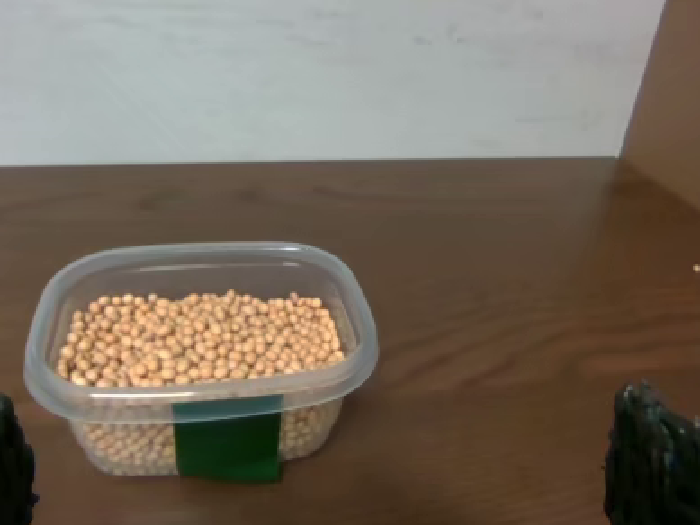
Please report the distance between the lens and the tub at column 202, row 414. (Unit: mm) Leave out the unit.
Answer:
234
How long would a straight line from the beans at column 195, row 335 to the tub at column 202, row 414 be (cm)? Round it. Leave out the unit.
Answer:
5
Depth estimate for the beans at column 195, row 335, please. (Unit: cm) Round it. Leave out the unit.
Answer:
28
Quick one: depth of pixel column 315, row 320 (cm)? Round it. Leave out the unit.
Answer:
30
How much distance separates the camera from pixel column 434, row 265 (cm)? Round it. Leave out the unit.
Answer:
46
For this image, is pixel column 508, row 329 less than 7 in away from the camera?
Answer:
no
